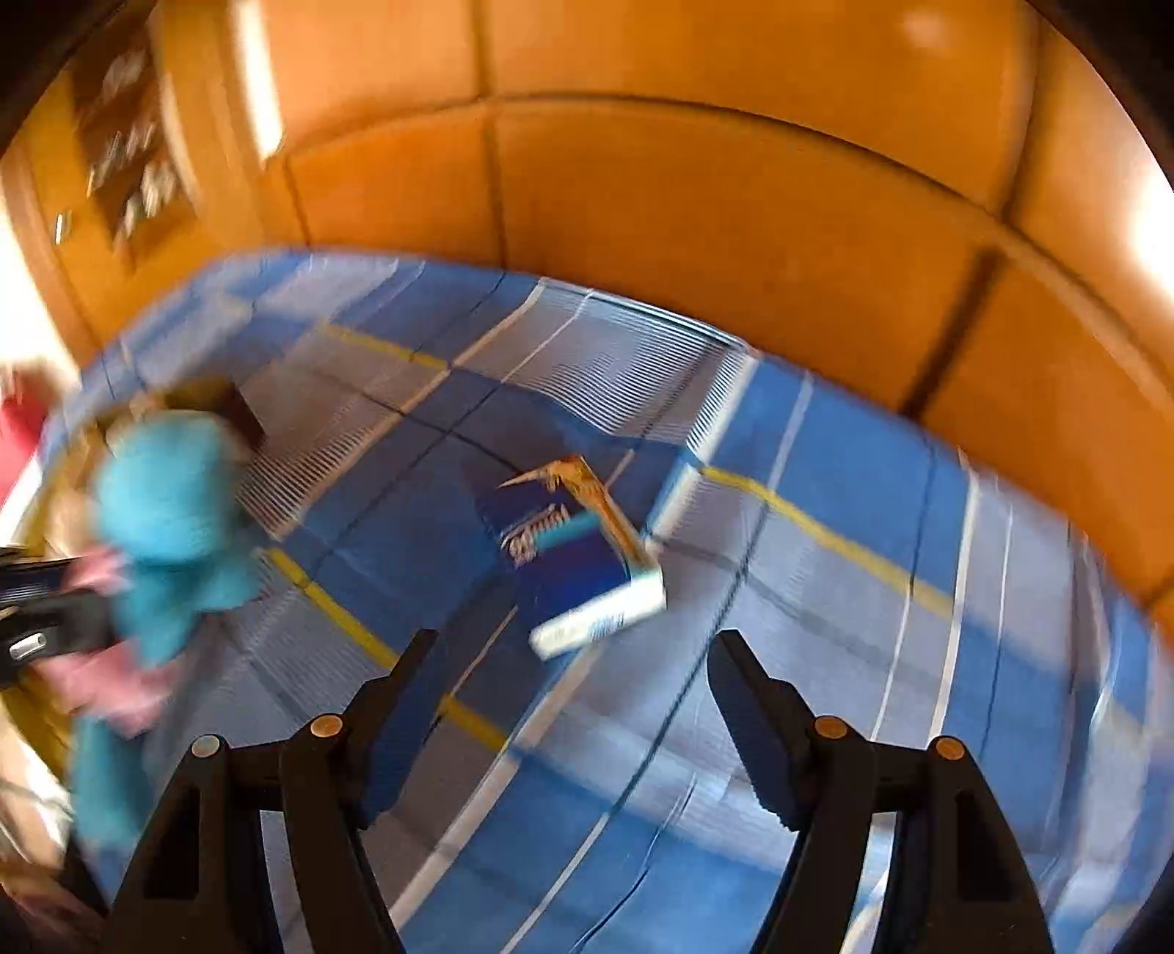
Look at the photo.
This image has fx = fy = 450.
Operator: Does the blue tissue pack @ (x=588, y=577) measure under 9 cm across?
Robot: Yep.
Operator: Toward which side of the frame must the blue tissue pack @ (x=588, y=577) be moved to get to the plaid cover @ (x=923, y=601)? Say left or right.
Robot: right
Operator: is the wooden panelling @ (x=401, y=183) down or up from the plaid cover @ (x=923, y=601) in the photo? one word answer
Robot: up
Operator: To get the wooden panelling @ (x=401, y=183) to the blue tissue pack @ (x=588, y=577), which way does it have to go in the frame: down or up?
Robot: down
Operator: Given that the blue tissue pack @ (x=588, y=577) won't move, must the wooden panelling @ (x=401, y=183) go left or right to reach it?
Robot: right
